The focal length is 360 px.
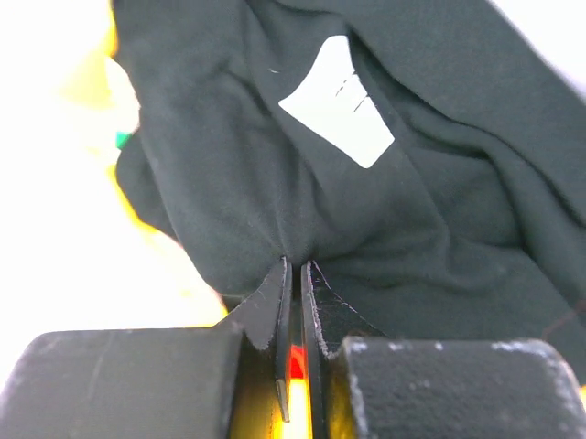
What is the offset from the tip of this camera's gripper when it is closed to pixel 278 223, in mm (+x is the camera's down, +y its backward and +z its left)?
(-19, -5, 8)

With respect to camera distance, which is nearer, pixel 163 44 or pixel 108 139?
pixel 163 44

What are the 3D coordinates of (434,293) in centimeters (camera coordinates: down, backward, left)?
(3.3, -17.2, -6.4)

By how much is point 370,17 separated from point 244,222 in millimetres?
115

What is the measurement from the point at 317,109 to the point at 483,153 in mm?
83

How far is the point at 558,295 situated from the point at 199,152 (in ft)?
0.591

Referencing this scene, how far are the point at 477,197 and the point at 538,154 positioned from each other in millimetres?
32

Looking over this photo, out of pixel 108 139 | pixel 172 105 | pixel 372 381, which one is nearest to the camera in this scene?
pixel 372 381

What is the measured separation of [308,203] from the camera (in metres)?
0.159

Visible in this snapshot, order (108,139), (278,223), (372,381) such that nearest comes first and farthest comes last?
(372,381) → (278,223) → (108,139)

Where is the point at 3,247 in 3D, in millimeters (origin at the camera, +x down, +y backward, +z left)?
(20, -327, 274)

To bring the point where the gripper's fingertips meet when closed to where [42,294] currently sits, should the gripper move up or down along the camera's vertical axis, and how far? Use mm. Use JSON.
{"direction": "down", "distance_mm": 44}

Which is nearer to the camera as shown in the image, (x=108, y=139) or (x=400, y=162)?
(x=400, y=162)

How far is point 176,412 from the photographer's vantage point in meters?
0.030

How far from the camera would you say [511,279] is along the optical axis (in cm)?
16.8

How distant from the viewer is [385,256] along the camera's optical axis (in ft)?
0.561

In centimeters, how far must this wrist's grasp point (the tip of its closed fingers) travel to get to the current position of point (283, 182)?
4.1

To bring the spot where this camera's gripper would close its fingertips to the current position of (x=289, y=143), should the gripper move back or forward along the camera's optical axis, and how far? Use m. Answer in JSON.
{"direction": "forward", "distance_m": 0.026}

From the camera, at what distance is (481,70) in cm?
16.7

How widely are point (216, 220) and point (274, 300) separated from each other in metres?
0.079

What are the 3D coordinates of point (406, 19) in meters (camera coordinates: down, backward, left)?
(-0.098, -0.169, -0.050)

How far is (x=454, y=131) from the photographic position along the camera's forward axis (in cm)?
17.1

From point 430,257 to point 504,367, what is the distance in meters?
0.143

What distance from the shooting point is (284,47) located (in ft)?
0.583

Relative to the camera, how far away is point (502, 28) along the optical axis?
0.165m

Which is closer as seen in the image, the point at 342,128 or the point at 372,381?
the point at 372,381

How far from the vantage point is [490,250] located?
0.174 metres
